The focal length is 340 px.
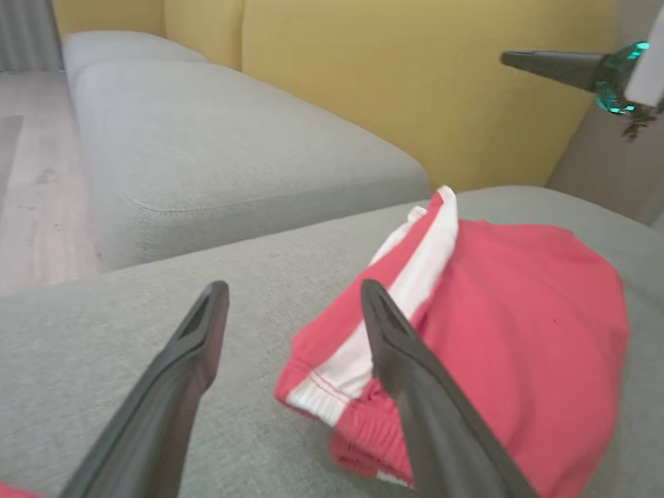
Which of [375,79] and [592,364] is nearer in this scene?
[592,364]

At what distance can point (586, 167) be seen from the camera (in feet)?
2.592

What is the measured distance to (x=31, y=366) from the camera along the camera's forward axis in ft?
0.521

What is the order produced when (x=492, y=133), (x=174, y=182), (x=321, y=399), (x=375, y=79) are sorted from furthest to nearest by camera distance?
(x=375, y=79) → (x=492, y=133) → (x=174, y=182) → (x=321, y=399)

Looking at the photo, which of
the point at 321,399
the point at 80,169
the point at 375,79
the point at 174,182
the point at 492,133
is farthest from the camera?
the point at 80,169

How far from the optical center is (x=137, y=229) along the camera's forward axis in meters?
0.394

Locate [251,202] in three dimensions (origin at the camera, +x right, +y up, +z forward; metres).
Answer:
(-0.108, 0.063, 0.451)

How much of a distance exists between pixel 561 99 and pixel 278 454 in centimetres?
75.9

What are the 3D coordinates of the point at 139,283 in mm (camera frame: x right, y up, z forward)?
(-141, -25, 233)

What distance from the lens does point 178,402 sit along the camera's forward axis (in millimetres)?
62

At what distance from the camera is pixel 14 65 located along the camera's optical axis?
2.278 m

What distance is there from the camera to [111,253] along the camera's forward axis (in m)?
0.426

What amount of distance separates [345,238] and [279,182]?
0.657ft

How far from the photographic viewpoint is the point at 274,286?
24.4cm

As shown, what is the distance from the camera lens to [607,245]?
0.395 meters

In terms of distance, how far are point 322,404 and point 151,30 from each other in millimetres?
2647

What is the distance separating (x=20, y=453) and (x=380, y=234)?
0.301 m

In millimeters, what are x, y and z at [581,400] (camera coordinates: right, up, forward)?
(108, -66, 153)

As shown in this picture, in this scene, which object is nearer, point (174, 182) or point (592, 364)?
point (592, 364)

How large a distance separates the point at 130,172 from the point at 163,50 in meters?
1.281

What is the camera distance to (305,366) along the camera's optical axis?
0.140m

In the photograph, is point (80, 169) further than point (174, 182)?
Yes

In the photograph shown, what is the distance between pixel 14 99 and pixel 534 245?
2561 millimetres
